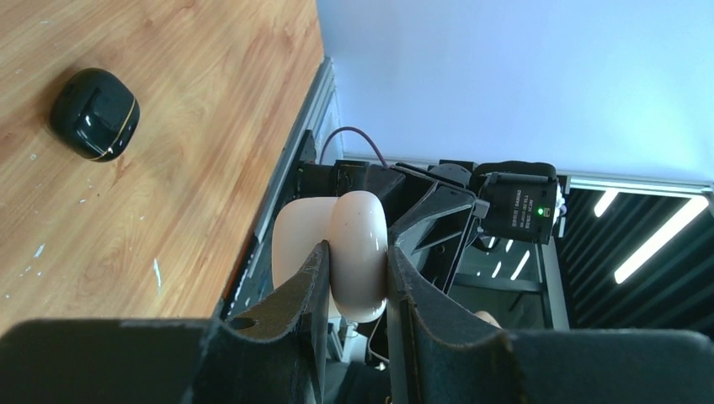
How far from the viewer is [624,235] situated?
312.9cm

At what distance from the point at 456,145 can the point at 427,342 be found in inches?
35.09

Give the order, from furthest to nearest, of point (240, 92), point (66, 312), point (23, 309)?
point (240, 92) → point (66, 312) → point (23, 309)

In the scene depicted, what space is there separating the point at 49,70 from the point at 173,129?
10.9cm

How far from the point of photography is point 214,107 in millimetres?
368

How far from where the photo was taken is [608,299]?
3238mm

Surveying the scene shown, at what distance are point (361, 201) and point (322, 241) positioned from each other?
23 millimetres

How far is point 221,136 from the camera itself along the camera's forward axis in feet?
1.27

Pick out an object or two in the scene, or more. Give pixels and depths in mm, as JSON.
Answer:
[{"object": "white charging case", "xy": [361, 223], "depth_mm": 138}, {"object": "black case", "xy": [94, 114], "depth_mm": 210}, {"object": "desk", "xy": [168, 185], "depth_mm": 312}]

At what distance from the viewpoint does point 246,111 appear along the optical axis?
436 mm

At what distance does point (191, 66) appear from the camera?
325 millimetres

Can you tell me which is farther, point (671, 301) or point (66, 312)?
point (671, 301)

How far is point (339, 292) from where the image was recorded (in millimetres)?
139

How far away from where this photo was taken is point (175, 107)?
310mm

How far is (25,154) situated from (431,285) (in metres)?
0.23

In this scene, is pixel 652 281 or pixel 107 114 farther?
pixel 652 281

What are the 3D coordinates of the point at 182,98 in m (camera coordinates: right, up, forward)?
(-0.159, 0.094, 0.317)

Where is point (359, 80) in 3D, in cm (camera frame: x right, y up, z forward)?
(-1.0, 27.8, 80.7)
